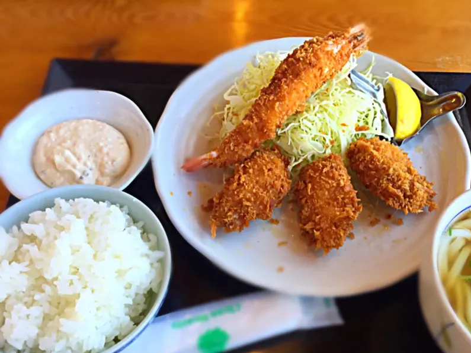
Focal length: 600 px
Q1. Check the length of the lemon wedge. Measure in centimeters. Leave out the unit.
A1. 5.1

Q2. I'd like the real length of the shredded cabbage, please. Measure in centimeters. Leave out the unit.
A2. 14.0

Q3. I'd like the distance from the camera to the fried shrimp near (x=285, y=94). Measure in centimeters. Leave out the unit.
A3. 46.4

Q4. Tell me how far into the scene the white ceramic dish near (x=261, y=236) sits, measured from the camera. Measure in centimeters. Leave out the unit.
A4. 44.1

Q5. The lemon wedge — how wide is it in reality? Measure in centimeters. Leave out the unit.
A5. 2.8

